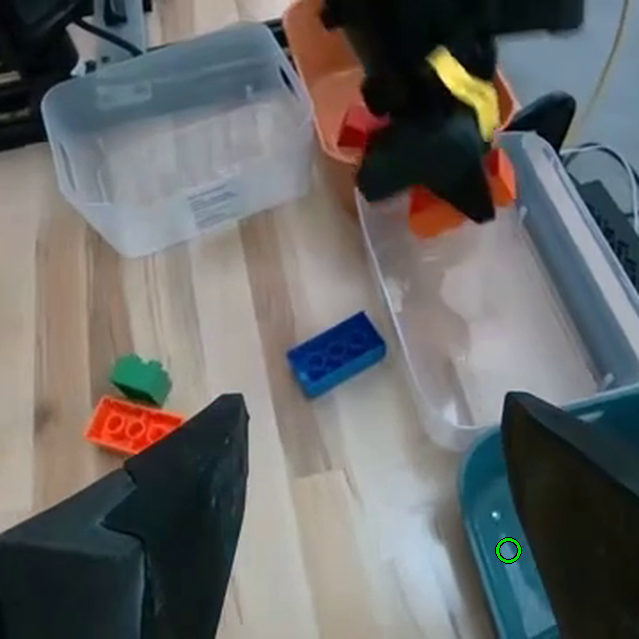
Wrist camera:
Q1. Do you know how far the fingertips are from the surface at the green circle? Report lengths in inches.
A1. 11.5 inches in a straight line.

